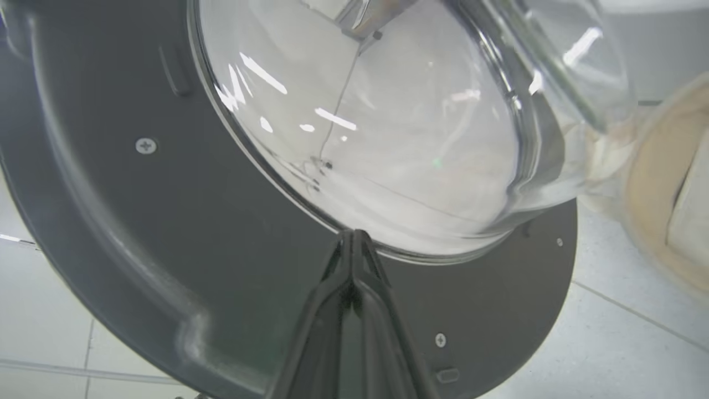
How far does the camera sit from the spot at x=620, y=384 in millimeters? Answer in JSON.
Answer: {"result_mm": 358}
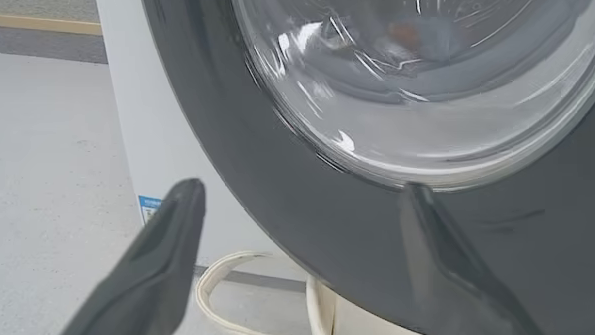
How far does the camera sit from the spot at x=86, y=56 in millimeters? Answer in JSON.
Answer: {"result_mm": 1346}
